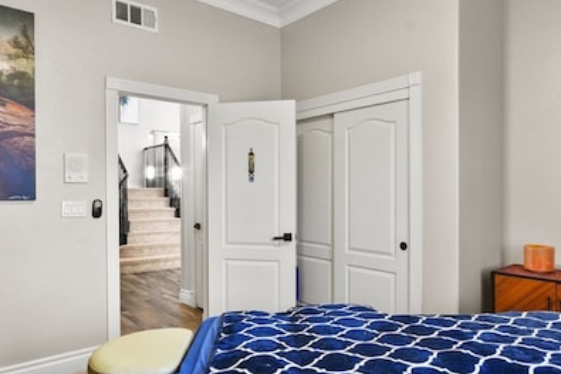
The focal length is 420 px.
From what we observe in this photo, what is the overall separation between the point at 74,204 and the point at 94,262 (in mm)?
465

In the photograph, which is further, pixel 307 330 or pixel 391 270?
pixel 391 270

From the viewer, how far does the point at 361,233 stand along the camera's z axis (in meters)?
3.48

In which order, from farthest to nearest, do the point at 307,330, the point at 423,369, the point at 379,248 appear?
the point at 379,248
the point at 307,330
the point at 423,369

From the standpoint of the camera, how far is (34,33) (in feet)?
9.68

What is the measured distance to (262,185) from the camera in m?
3.72

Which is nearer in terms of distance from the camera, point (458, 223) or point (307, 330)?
point (307, 330)

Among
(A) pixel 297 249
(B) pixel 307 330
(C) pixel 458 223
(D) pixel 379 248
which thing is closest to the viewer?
(B) pixel 307 330

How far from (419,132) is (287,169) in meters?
1.17

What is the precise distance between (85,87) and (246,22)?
1709 millimetres

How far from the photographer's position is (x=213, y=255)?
377cm

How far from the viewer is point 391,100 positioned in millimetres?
3264

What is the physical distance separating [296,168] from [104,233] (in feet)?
5.49

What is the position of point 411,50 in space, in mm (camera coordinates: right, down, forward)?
(991, -1030, 3155)

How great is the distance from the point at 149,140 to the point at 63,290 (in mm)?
7439

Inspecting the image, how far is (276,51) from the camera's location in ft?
14.4

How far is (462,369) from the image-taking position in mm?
1322

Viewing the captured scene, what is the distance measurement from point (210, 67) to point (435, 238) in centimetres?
245

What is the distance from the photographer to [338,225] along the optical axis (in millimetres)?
3685

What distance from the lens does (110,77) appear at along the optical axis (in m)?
3.27

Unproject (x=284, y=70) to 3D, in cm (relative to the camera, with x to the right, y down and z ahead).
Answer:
(5, -121, 435)

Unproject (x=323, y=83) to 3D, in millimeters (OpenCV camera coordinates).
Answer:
(399, -961, 3888)
